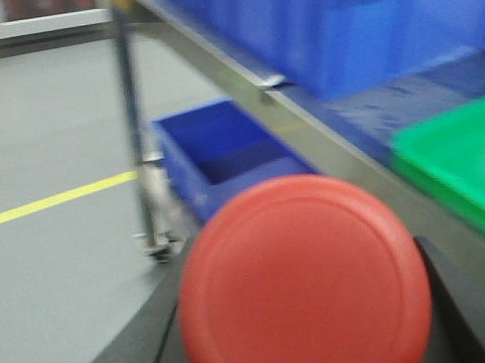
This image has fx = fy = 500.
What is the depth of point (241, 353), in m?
0.075
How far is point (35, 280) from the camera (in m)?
1.485
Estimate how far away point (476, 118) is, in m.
0.574
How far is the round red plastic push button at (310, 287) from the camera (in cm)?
8.1
